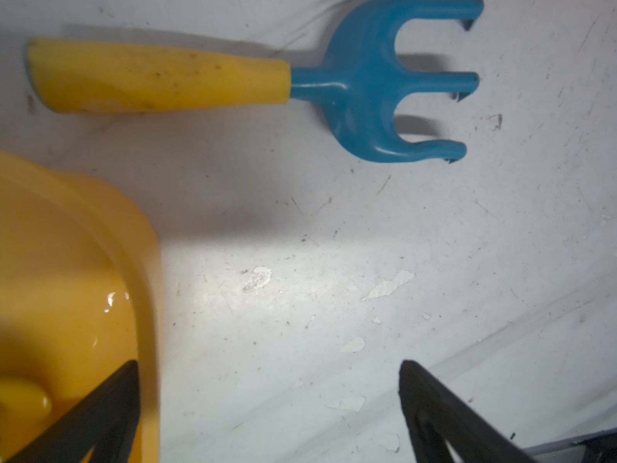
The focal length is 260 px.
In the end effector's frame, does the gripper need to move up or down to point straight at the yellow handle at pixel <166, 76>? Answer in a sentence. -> To aim directly at the yellow handle at pixel <166, 76>, the end effector must shift, in its own frame, up.
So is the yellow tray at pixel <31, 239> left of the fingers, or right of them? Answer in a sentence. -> Relative to the end effector, the yellow tray at pixel <31, 239> falls on the left.
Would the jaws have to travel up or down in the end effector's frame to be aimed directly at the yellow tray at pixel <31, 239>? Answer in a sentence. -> To aim directly at the yellow tray at pixel <31, 239>, the end effector must shift, in its own frame, up.
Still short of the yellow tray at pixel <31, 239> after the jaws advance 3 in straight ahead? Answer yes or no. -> No.
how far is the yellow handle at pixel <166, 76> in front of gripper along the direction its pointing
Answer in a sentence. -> Along where the gripper points, the separation between its tips and the yellow handle at pixel <166, 76> is 5.6 cm.
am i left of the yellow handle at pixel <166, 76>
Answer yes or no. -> No.
